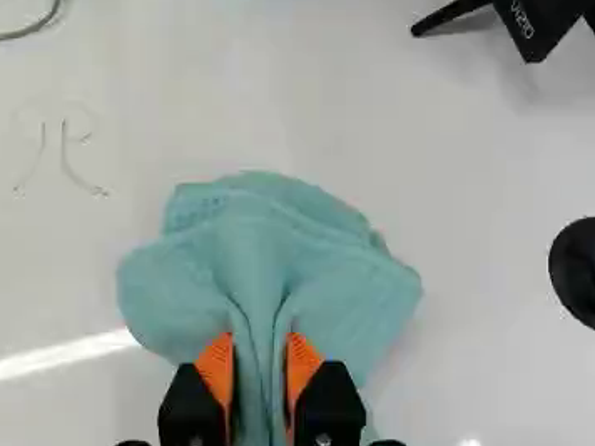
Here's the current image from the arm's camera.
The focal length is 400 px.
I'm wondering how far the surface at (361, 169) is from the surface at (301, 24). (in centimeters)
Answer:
approximately 14.9 centimeters
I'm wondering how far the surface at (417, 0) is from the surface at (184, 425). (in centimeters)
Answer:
approximately 40.8 centimeters
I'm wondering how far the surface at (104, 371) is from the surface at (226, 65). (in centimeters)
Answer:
approximately 26.4 centimeters
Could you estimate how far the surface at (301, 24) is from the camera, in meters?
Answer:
approximately 0.379 meters
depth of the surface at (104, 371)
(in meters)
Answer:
approximately 0.247 meters
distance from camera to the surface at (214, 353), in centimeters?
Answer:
approximately 14.6 centimeters
